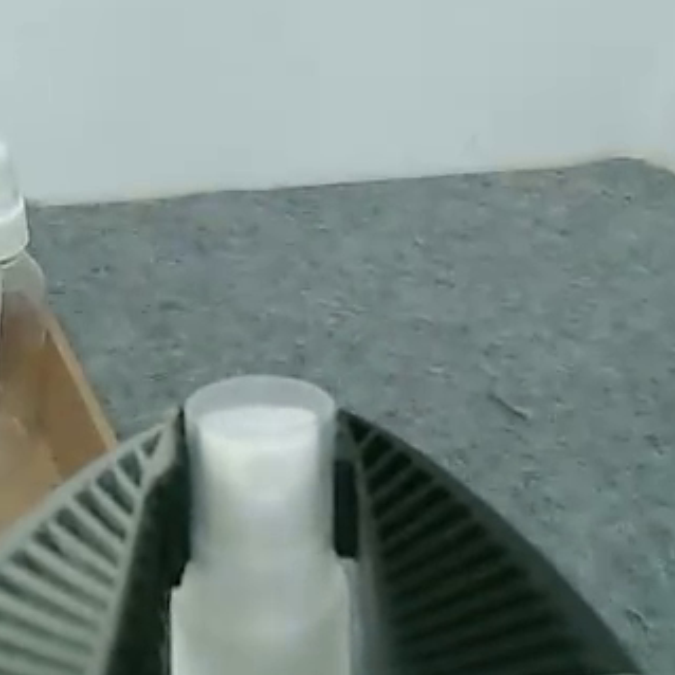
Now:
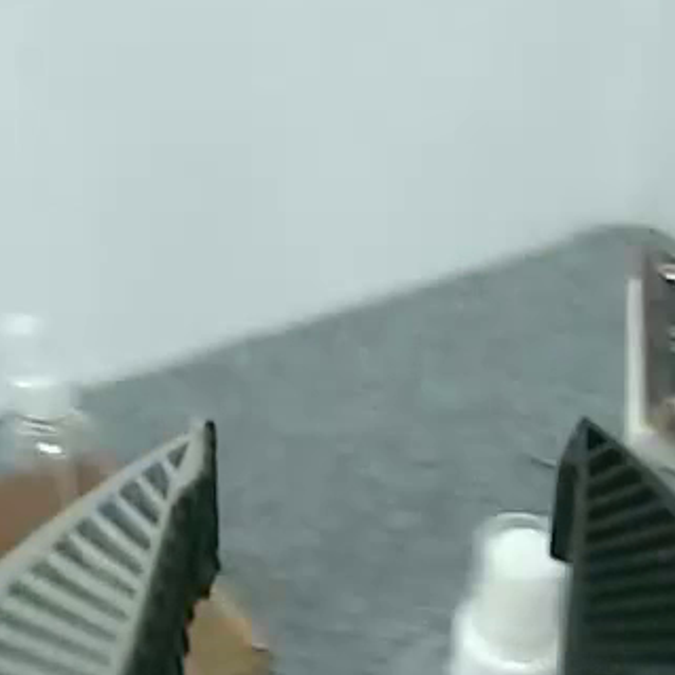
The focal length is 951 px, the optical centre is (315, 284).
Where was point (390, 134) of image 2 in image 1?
[433, 4]
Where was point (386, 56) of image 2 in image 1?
out of view
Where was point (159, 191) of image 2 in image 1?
[167, 7]
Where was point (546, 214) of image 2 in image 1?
[568, 129]
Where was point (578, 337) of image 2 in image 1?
[571, 274]
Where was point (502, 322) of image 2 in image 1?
[497, 239]
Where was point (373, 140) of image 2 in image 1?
[413, 6]
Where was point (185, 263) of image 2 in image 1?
[177, 93]
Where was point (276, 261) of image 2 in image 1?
[275, 114]
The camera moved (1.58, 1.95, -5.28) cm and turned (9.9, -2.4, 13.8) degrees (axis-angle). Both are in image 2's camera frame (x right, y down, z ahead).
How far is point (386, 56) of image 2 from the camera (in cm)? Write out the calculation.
In image 1: out of view, so can't triangulate
Estimated depth ≈ 66.1 cm
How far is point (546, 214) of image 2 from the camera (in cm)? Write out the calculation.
In image 1: (568, 129)
Lens distortion: small
Without the rotation = (568, 129) rotated by (-9.9, 2.4, -13.8) degrees = (581, 232)
Parallax in x = 581 - 546 = 35 px
Pixels from centre = 581 - 315 = 266 px
Depth = (focal length · move right - pixels from centre · move ahead) / parallax = (951 · 1.58 - 266 · (-5.28)) / 35 = (1502.58 - (-1404.48)) / 35 = 2907.06 / 35 = 83.1 cm
